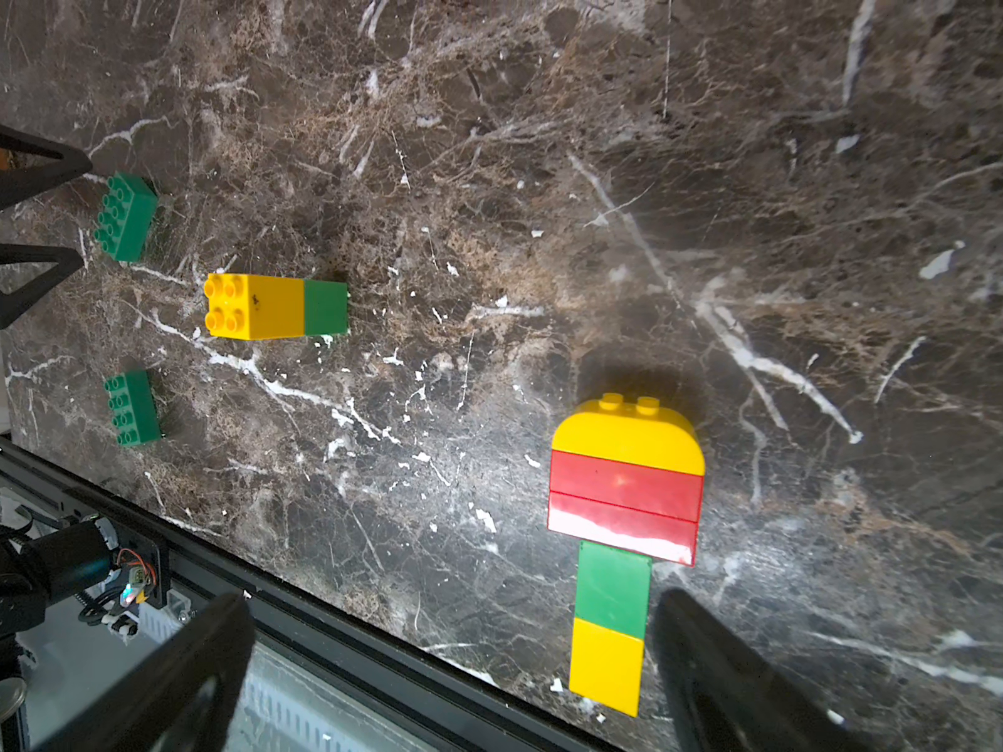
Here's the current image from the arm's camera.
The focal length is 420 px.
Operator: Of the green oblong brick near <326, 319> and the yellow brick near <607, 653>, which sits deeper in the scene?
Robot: the green oblong brick
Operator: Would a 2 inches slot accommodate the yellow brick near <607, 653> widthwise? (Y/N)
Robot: Y
